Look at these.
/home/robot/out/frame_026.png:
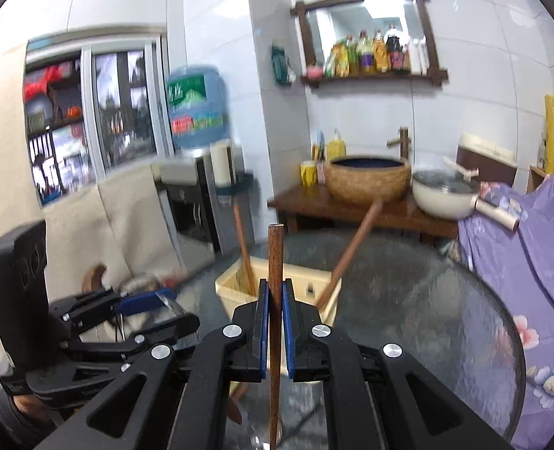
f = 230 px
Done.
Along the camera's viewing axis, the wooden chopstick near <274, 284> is 11.3 cm out.
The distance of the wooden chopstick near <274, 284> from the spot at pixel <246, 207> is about 108.7 cm.
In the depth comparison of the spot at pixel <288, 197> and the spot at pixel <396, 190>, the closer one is the spot at pixel <396, 190>.
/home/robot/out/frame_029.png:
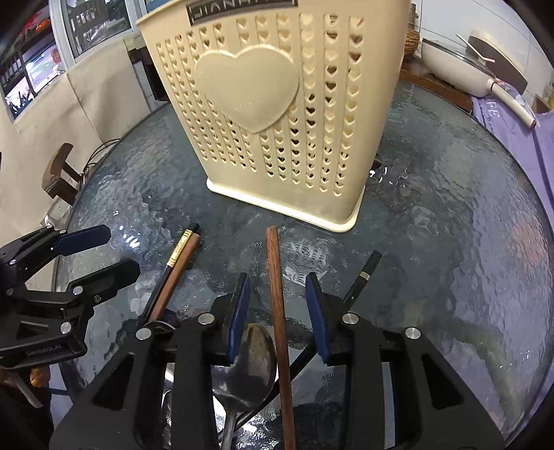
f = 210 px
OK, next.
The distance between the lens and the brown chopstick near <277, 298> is 12.5 cm.
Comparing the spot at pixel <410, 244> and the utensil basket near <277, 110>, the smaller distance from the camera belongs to the utensil basket near <277, 110>.
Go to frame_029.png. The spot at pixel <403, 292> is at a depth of 12.1 cm.
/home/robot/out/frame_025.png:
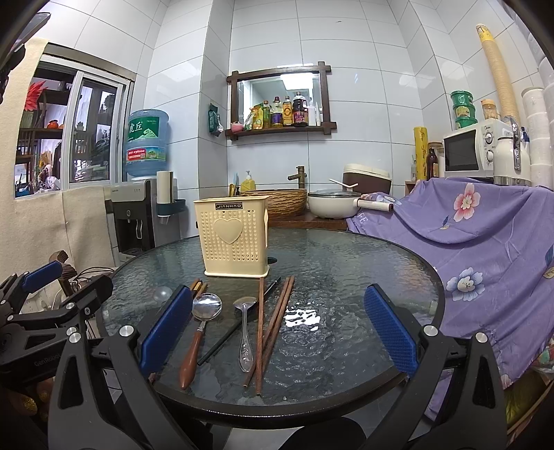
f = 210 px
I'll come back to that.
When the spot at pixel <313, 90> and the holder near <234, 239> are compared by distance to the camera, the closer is the holder near <234, 239>.
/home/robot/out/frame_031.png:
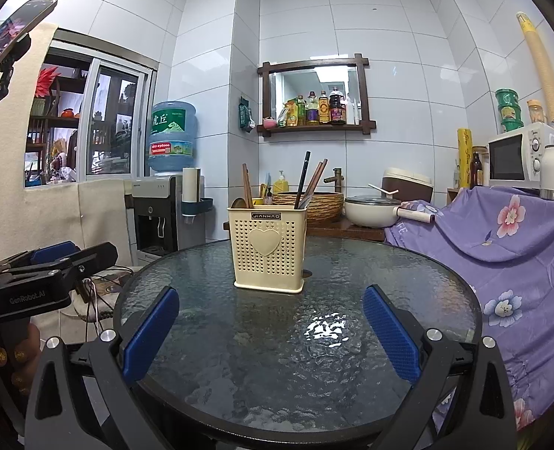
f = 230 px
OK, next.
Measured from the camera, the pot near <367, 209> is 94.4 cm away.
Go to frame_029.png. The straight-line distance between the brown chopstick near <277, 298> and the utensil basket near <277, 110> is 10.4 cm.
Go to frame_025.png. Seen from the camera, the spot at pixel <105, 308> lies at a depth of 25.7 cm.
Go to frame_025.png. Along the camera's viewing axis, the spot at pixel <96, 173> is 90.4 cm out.
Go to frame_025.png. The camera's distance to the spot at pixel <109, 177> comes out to 99.2 cm.
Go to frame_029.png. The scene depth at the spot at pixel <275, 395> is 9.5 cm.
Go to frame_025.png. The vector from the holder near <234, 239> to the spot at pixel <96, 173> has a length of 115.9 cm.
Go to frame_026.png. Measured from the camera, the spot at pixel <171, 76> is 80.0 cm away.
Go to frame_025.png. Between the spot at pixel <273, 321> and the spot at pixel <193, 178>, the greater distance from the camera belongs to the spot at pixel <193, 178>.
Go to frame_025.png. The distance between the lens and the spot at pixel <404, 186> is 129.7 cm.
